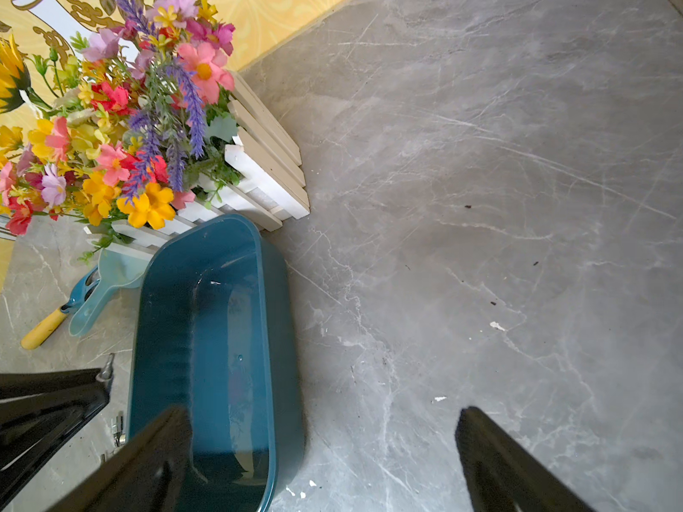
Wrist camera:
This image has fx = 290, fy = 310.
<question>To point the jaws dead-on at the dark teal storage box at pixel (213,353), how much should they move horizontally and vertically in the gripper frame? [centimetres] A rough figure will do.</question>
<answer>left: 12 centimetres, down: 15 centimetres</answer>
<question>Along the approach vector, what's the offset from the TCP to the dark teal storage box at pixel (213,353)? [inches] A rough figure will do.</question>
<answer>7 inches</answer>
